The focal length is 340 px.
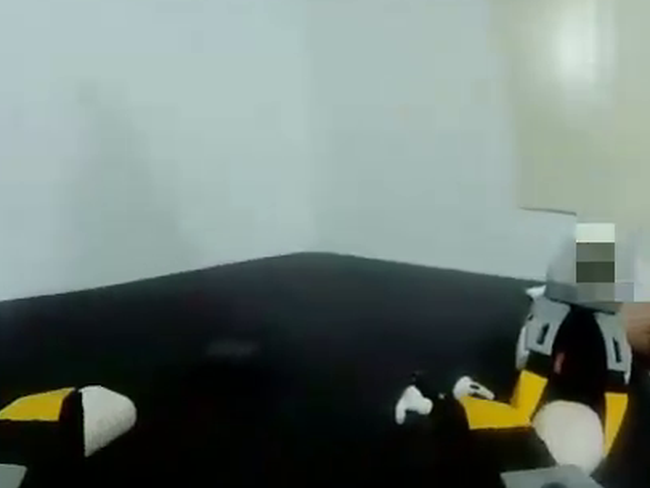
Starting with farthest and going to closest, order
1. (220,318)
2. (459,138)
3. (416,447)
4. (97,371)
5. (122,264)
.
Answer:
(459,138)
(122,264)
(220,318)
(97,371)
(416,447)

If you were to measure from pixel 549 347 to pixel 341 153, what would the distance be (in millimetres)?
740

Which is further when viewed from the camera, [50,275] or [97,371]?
[50,275]

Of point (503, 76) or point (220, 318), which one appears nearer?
point (220, 318)

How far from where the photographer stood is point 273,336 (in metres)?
0.323

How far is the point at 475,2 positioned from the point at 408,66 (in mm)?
261

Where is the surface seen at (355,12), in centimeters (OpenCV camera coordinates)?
(11.1, -62.9, 77.4)

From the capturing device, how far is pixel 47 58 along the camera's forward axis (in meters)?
0.300

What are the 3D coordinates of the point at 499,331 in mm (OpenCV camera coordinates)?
(207, 99, 349)

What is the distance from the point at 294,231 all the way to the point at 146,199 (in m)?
0.422

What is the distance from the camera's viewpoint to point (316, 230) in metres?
0.927

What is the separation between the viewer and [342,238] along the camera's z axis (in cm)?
89.4

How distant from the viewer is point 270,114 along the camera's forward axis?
0.729m

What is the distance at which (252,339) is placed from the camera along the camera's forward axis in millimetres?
312

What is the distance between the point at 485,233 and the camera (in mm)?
710

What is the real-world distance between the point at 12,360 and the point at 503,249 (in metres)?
0.839

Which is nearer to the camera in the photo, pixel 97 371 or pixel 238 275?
pixel 97 371

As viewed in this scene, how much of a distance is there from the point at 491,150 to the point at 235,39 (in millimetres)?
601

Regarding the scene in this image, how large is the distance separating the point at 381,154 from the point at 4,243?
790 millimetres

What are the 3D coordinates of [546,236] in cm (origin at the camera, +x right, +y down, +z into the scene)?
(49.4, -1.5, 63.5)

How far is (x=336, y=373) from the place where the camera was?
0.257m

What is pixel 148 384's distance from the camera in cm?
20.6

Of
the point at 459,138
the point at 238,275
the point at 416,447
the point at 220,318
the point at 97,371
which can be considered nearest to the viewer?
the point at 416,447
